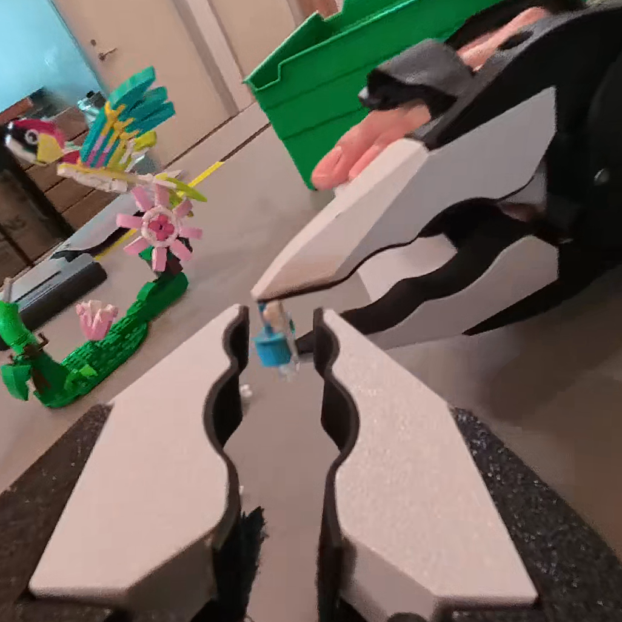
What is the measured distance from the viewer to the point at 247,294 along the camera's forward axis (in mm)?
345

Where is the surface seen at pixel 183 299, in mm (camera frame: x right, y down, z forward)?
(-104, -6, 384)

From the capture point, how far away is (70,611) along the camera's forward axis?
5.5 centimetres

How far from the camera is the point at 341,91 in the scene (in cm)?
37.8

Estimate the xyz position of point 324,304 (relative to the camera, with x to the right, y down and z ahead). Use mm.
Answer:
(6, -1, 290)

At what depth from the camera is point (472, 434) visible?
0.089 meters

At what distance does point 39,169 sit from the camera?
11.953ft

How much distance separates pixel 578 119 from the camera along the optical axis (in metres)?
0.163

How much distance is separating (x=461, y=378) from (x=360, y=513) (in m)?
0.146

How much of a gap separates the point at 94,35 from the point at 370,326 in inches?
177.09

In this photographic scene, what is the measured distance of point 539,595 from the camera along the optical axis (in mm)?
62

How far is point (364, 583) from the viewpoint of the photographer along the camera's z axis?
0.067m

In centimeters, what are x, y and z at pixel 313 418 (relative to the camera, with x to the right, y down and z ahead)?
(0.0, 5.1, 22.2)

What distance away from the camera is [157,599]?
60 mm
